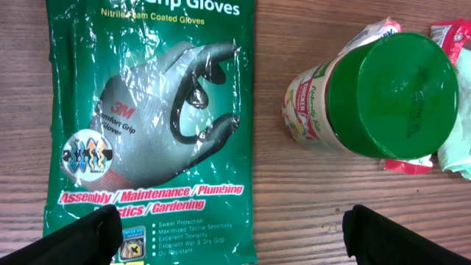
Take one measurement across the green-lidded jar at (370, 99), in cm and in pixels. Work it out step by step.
True span: about 5.8 cm
Edge pixels: (370, 43), (370, 157)
Span in pixels = 157 - 43 = 114 px
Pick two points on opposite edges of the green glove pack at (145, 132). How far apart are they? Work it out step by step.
True span: about 12.8 cm
Edge pixels: (51, 132), (251, 132)
Span in pixels = 251 - 51 = 200 px
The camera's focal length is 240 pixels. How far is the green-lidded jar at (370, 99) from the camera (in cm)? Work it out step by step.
Distance from the camera = focal length * true span / span in pixels = 240 * 5.8 / 114 = 12.2 cm
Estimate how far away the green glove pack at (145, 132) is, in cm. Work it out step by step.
Distance from the camera = focal length * true span / span in pixels = 240 * 12.8 / 200 = 15.4 cm
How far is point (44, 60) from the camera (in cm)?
15.5
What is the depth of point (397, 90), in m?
0.120
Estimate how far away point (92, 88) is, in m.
0.147
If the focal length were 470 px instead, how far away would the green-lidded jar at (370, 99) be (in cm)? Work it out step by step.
Distance from the camera = focal length * true span / span in pixels = 470 * 5.8 / 114 = 23.9 cm
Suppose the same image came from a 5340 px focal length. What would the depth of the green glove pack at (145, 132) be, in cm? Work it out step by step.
Distance from the camera = focal length * true span / span in pixels = 5340 * 12.8 / 200 = 341.8 cm
